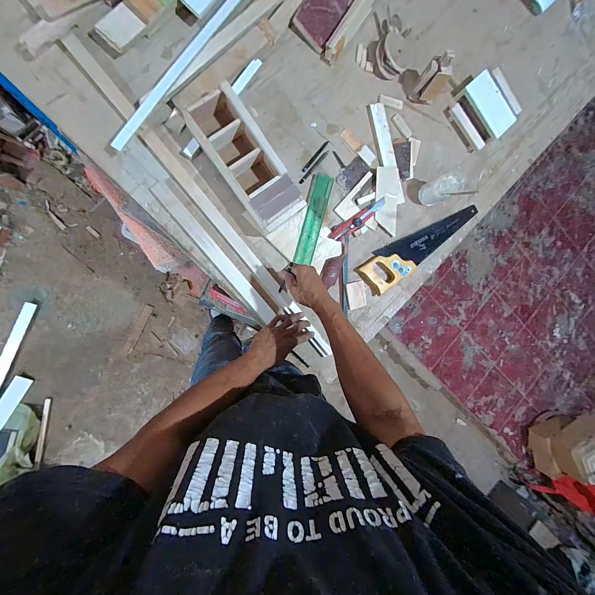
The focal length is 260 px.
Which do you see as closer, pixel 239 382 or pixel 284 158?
pixel 239 382

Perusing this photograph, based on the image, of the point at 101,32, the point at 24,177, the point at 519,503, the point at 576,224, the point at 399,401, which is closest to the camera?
the point at 399,401

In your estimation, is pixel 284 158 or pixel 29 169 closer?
pixel 284 158

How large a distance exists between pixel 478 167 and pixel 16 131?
5.665ft

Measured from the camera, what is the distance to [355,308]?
2.321ft

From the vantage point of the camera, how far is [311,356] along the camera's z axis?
28.23 inches

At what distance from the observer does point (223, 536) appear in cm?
19.2

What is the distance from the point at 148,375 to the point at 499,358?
1942 millimetres

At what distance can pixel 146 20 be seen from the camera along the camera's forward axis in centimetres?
54.0

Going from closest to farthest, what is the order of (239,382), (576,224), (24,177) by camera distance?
(239,382), (24,177), (576,224)

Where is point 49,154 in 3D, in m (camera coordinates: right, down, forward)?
(-1.079, -0.620, 1.137)

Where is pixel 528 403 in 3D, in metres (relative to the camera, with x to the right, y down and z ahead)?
(1.371, 0.632, 1.555)

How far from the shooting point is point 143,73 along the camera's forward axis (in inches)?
22.68

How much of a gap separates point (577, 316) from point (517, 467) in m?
1.034

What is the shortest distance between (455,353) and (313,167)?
134.9 cm

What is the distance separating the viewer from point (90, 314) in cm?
123.1

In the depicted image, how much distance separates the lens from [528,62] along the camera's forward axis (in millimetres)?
823

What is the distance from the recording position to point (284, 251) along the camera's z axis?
0.657 metres

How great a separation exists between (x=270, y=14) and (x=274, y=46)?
0.061 m

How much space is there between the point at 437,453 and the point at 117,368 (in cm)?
142.6

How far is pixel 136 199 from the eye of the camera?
58.6cm

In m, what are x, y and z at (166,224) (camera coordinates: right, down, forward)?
(-0.300, -0.167, 0.599)

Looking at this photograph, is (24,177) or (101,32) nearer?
(101,32)
